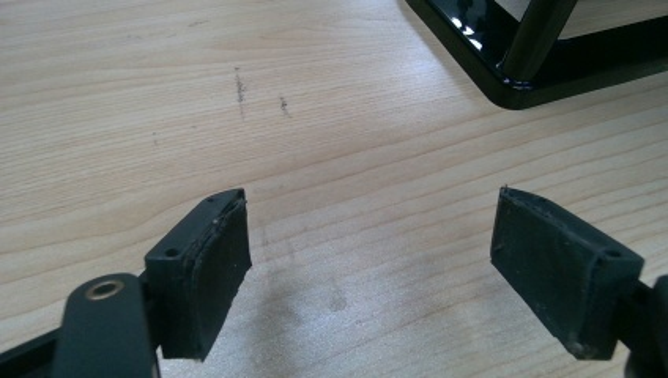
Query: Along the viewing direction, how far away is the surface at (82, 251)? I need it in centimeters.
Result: Depth: 13.3 cm.
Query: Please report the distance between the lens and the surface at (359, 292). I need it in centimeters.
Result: Looks like 12.2 cm.
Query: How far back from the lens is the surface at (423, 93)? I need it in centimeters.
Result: Maybe 17.7 cm.
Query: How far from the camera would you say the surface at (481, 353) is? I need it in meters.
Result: It's 0.109 m away.
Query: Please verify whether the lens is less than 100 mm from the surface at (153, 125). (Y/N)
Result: N
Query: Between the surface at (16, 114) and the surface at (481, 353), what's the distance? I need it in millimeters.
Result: They're about 241 mm apart.
